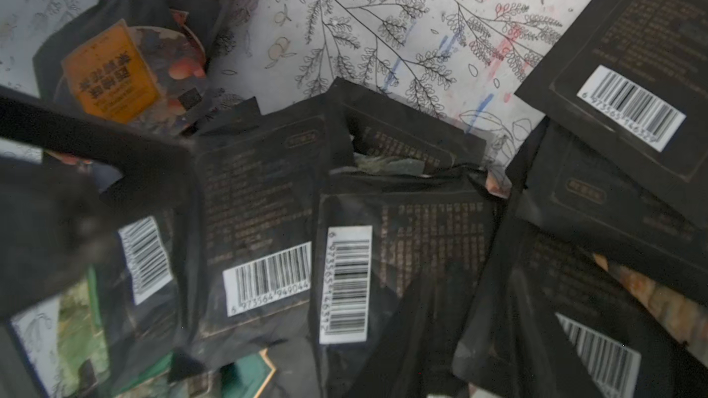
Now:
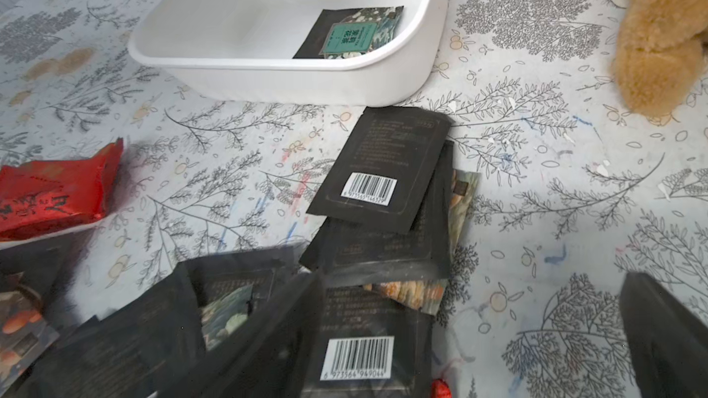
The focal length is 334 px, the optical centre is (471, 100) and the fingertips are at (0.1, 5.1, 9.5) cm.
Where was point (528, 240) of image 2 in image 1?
out of view
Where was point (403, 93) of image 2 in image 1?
out of view
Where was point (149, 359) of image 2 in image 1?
[301, 197]
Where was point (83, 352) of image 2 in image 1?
[227, 154]
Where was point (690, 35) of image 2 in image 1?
out of view
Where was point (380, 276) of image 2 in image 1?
[625, 256]
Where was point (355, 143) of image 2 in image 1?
[607, 14]
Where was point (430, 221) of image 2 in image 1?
out of view
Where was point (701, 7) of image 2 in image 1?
out of view
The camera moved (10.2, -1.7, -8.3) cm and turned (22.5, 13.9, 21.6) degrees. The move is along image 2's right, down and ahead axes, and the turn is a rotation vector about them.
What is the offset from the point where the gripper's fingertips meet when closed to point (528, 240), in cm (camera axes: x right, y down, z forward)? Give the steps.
In image 1: out of view, so can't triangulate
Depth ≈ 19.9 cm
Right of the camera ≈ 3.4 cm
Down from the camera ≈ 7.8 cm
From the fingertips = (right, down, depth) − fingertips = (3.4, 7.8, 19.9) − (0.1, 5.1, 9.5) = (3.3, 2.7, 10.4) cm
Between the fingers? no
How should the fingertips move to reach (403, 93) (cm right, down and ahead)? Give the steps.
In image 1: out of view, so can't triangulate
Depth ≈ 25.5 cm
Right of the camera = (x − centre x) × depth / focal length = (403 − 471) × 25.5 / 334 = -5.2 cm
Down from the camera = (y − centre y) × depth / focal length = (93 − 100) × 25.5 / 334 = -0.5 cm
From the fingertips = (right, down, depth) − fingertips = (-5.2, -0.5, 25.5) − (0.1, 5.1, 9.5) = (-5.3, -5.6, 16.0) cm
Between the fingers? no
